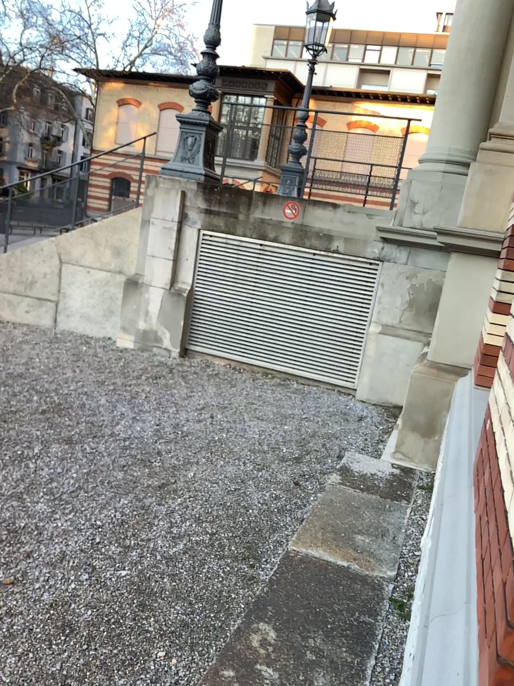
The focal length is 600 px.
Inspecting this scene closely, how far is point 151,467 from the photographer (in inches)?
164

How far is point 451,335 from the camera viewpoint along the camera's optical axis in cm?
486

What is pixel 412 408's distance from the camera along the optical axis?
4950 mm

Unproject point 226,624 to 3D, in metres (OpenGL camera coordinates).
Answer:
(-0.13, -1.23, -2.62)

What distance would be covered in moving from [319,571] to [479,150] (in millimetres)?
3393

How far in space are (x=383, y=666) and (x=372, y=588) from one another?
579 mm

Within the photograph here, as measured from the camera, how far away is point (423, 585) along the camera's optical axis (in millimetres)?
1821

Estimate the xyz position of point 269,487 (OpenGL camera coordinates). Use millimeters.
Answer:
(84, -1001, -4163)

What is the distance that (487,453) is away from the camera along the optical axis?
226cm

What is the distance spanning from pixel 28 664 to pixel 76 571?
603 millimetres

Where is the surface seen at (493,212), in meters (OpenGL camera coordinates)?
(1.80, 0.99, -4.57)

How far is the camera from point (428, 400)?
16.0 feet

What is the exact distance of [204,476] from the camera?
417 centimetres

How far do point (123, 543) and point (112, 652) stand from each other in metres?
0.80

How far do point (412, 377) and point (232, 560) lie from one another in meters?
2.43

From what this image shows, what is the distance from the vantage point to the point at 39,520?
3.23 m

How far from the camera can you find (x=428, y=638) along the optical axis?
1.54 m

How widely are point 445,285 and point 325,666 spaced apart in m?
3.29
